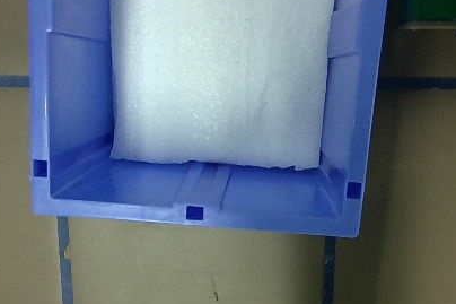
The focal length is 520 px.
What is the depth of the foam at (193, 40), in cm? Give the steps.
True size ≈ 15.9 cm
Edge pixels: (113, 40), (327, 40)
Size in the image = 327 - 113 = 214 px
Depth = focal length · true size / size in the image = 520 · 15.9 / 214 = 38.6 cm
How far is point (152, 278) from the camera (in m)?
0.476
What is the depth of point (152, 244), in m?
0.468
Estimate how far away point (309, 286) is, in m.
0.475
